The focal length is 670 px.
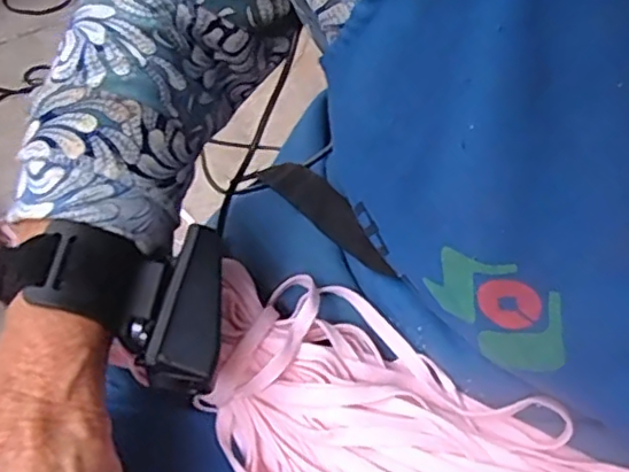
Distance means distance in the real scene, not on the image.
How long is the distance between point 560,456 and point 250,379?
14.6cm

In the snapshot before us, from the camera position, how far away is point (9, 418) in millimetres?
249

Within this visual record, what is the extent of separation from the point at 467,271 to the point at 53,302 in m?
0.159

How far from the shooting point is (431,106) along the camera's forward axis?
240 mm

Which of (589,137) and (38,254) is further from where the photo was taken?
(38,254)

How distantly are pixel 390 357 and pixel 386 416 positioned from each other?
4.5cm

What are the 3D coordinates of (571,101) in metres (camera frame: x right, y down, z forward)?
(0.079, -0.041, 0.196)

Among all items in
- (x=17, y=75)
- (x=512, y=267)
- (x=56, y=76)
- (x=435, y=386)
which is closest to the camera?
(x=512, y=267)

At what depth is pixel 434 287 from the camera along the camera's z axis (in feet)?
0.974

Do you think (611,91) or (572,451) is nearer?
(611,91)

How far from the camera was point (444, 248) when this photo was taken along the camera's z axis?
27.3cm

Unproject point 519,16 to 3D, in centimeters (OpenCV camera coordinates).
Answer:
(6.2, -6.6, 19.3)

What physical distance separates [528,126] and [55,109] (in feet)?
0.634

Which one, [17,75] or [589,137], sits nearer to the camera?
[589,137]

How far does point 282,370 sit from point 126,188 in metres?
0.110

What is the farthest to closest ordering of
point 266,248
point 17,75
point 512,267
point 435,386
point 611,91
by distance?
1. point 17,75
2. point 266,248
3. point 435,386
4. point 512,267
5. point 611,91

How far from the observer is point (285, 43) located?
36.4 centimetres

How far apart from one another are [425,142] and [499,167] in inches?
1.43

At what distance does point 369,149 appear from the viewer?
11.59 inches

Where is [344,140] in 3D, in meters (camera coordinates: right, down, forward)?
(0.015, -0.047, 0.318)

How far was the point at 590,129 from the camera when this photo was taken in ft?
0.649

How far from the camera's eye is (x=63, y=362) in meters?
0.254

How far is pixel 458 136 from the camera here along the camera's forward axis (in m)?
0.234
